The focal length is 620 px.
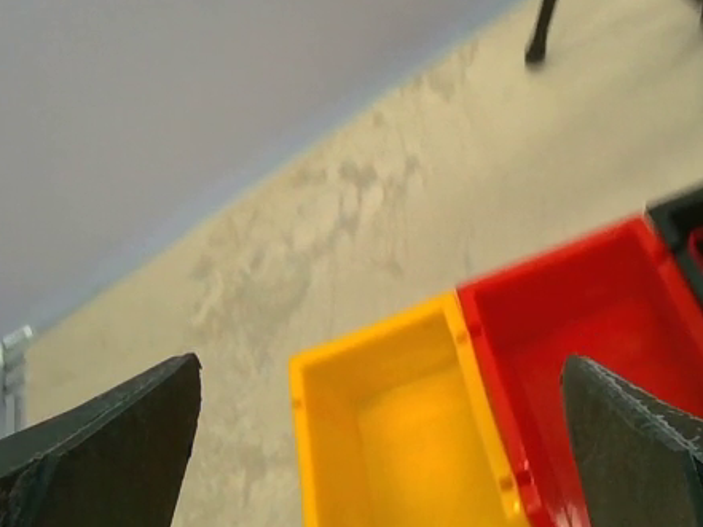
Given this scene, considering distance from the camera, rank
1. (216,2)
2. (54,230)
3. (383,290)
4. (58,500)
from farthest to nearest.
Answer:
(54,230)
(216,2)
(383,290)
(58,500)

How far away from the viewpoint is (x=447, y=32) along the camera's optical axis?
636mm

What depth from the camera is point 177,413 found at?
135mm

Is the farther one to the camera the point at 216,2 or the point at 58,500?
the point at 216,2

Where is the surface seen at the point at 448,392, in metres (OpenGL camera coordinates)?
(0.068, -0.090, -0.429)

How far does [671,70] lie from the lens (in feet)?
1.585

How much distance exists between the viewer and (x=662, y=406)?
101 millimetres

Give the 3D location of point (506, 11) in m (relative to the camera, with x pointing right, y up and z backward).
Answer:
(0.157, 0.257, -0.618)

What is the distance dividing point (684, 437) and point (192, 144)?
608 millimetres

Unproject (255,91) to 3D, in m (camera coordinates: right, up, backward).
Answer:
(-0.093, 0.170, -0.624)

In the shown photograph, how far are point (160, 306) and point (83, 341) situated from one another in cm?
9.3

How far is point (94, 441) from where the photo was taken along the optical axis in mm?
101

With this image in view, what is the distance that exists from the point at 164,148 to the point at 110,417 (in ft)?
1.856

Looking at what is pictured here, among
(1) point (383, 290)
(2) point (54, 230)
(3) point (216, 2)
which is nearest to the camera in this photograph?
(1) point (383, 290)

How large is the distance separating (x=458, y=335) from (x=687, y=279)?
0.130m

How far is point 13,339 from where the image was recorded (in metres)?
0.722

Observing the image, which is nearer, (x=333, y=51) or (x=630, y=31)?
(x=630, y=31)

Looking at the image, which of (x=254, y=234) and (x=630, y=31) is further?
(x=254, y=234)

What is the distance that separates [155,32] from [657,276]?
18.17 inches

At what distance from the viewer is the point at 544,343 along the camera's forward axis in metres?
0.413

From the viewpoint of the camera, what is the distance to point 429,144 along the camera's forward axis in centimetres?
56.8

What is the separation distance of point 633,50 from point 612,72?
0.094 feet

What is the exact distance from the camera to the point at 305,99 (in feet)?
2.119
